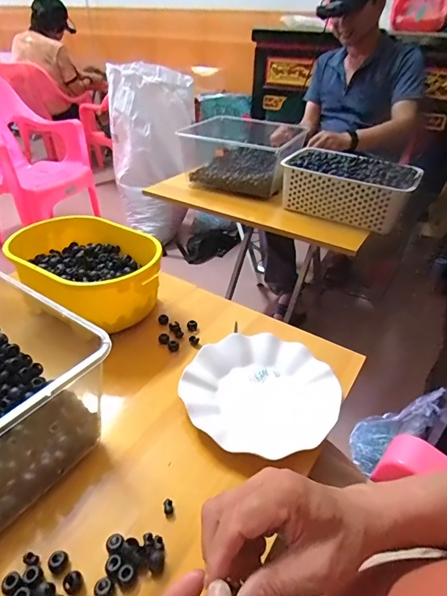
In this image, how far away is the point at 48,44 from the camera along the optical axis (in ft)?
7.055

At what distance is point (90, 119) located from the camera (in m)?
2.487

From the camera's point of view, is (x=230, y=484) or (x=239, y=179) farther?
(x=239, y=179)

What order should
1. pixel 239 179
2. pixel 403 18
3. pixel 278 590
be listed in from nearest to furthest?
1. pixel 278 590
2. pixel 239 179
3. pixel 403 18

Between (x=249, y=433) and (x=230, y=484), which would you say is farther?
(x=249, y=433)

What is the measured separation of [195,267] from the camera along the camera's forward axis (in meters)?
1.768

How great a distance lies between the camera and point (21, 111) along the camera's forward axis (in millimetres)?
1791

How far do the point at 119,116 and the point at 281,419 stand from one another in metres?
1.561

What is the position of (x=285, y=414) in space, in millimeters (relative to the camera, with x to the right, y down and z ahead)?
(74, 140, 460)

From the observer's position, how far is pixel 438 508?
11.65 inches

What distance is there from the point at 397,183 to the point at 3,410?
2.802 feet

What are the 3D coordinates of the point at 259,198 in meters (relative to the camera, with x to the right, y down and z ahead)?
(0.098, -0.273, 1.052)

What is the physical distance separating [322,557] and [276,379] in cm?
26.5

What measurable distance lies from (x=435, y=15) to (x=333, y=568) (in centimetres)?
199.3

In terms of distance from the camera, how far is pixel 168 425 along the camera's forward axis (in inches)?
16.91

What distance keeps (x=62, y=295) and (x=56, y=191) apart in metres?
1.216

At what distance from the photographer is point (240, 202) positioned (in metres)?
1.048

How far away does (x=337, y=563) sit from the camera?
9.65 inches

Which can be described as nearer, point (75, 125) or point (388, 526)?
point (388, 526)

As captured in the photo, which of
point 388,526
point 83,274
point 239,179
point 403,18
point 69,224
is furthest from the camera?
point 403,18

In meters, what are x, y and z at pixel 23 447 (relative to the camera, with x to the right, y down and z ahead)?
(-0.192, 0.143, 0.367)

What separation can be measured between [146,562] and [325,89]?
65.55 inches

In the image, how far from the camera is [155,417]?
0.440 m
